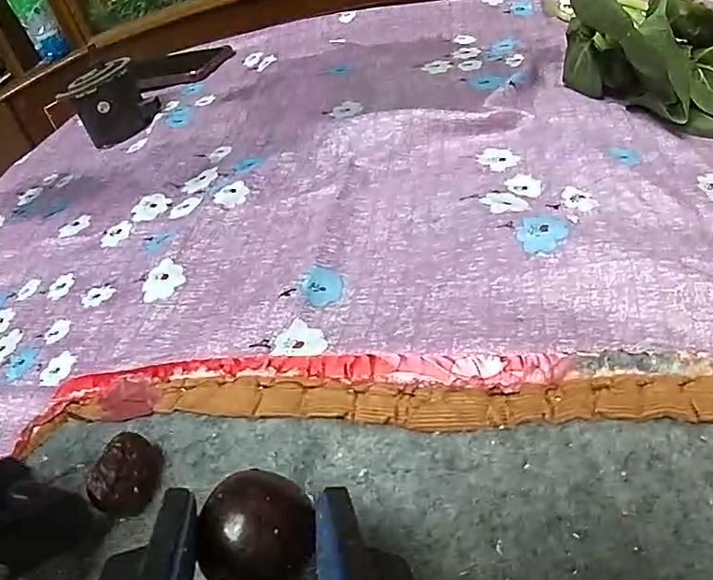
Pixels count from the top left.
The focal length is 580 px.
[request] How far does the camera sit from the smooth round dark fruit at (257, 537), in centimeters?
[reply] 10.8 cm.
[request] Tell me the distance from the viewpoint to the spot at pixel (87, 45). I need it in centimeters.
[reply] 124.9 cm.
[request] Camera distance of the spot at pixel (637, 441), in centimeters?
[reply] 13.6 cm.
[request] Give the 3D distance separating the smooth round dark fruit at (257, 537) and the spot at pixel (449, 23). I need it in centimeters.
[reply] 46.9 cm.
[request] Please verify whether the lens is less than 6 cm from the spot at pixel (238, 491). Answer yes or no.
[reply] No.
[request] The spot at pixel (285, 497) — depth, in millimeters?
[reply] 116 mm.
